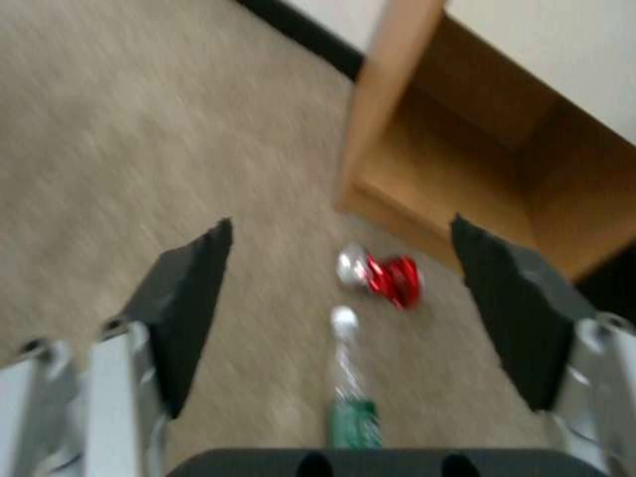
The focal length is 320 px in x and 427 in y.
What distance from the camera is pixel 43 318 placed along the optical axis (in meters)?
0.331

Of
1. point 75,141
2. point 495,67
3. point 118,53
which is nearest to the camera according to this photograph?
point 75,141

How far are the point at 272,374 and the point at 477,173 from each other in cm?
49.4

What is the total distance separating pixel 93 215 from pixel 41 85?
18.2cm

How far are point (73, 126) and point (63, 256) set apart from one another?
159mm

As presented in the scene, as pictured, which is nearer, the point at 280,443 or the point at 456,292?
the point at 280,443

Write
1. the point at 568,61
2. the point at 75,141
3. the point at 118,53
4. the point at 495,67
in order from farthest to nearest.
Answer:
1. the point at 495,67
2. the point at 118,53
3. the point at 75,141
4. the point at 568,61

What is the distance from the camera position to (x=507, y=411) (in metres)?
0.507

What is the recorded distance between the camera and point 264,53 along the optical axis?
66.7 centimetres

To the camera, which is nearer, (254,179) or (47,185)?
(47,185)

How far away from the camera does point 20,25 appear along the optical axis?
18.67 inches

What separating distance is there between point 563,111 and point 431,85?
10.01 inches

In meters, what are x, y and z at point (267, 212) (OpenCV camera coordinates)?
(-0.080, -0.032, 0.500)

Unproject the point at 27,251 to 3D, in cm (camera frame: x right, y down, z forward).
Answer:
(-31.8, 0.9, 35.3)

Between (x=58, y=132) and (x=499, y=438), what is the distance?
69.6 centimetres

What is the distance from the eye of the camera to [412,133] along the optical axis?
2.022 feet

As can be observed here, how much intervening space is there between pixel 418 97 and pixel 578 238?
13.71 inches

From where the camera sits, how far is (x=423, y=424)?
44.7 centimetres

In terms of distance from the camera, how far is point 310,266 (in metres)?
0.485

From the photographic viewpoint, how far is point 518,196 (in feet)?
2.161

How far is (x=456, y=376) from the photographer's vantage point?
1.646 feet

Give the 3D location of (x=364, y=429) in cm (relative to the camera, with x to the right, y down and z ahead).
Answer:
(4.9, 15.4, 35.1)

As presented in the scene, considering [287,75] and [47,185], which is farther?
[287,75]
